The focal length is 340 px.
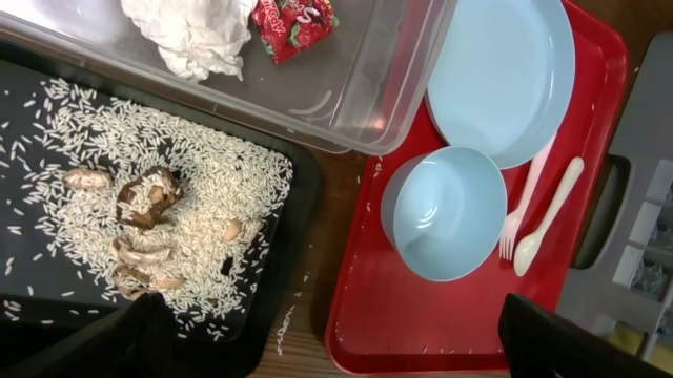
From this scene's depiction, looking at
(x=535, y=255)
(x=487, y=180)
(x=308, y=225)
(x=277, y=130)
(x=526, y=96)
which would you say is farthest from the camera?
(x=535, y=255)

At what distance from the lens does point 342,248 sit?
0.31m

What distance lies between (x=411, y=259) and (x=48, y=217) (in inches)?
10.96

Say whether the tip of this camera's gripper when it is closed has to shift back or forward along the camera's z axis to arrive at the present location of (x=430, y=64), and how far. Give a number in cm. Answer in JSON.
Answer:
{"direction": "forward", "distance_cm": 9.8}

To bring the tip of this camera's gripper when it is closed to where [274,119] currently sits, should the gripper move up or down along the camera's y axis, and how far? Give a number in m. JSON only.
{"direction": "up", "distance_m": 0.082}

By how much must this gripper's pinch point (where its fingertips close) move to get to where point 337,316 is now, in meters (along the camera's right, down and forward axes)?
(0.001, 0.083, 0.220)

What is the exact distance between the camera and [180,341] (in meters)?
0.27

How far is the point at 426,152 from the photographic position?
0.33 metres

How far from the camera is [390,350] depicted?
347 millimetres

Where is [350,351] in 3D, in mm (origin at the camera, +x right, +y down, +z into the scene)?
(13, 156, 329)

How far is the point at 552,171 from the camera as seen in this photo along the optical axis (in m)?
0.39

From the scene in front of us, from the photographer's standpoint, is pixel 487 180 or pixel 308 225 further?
pixel 487 180

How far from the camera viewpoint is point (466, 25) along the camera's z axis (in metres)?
0.32

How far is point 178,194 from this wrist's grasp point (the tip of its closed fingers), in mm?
177

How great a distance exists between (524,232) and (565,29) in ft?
0.71

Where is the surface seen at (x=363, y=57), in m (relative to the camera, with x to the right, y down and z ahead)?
(0.022, -0.111, 0.284)

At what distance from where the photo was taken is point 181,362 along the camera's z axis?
0.870 ft

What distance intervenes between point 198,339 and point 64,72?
213 mm

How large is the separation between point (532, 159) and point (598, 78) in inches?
5.42

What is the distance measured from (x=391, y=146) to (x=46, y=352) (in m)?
0.17

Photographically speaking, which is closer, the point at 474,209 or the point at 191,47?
the point at 191,47

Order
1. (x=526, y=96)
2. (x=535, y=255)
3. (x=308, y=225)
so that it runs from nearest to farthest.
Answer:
1. (x=308, y=225)
2. (x=526, y=96)
3. (x=535, y=255)

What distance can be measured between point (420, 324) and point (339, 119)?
23.0cm

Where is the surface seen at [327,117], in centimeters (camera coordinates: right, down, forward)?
(-0.8, -6.0, 28.1)

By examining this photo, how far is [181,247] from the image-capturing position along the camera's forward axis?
0.26m

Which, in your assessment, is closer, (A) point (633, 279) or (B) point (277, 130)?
(B) point (277, 130)

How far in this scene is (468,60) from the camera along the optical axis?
0.32 meters
